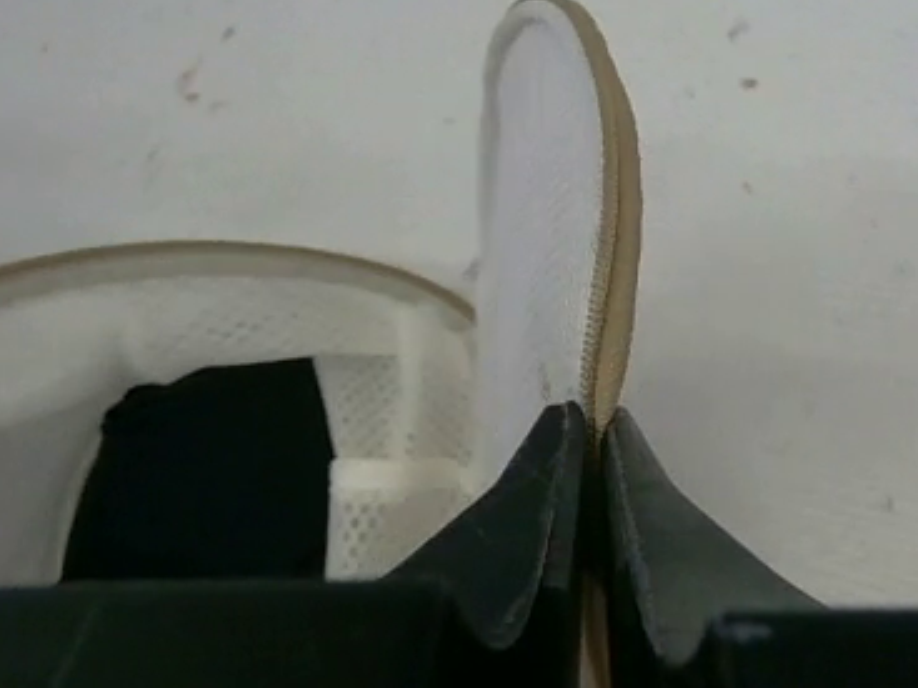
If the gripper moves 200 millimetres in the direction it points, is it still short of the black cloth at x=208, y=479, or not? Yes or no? No.
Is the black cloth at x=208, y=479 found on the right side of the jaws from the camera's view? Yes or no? No.
